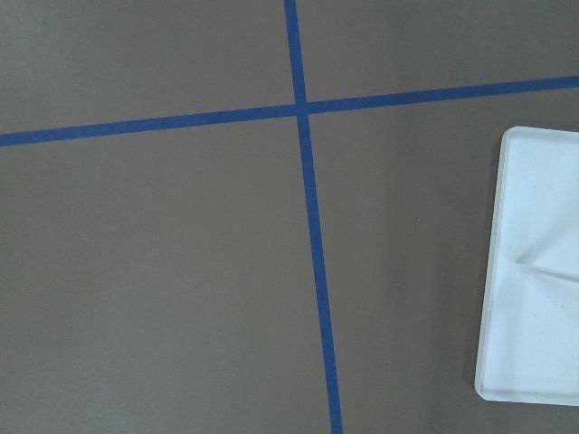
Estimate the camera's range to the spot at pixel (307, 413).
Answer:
37.3 cm
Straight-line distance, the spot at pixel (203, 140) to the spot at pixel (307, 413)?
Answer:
25.6 cm
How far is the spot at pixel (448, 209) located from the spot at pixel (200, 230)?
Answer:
21.6 cm
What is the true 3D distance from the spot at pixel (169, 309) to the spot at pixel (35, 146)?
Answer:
17.7 cm
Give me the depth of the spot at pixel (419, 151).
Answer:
36.5 cm
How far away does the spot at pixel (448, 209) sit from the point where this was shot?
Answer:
36.9 cm
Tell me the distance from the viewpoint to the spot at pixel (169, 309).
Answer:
36.3 cm
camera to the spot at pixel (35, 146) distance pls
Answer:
35.1 cm
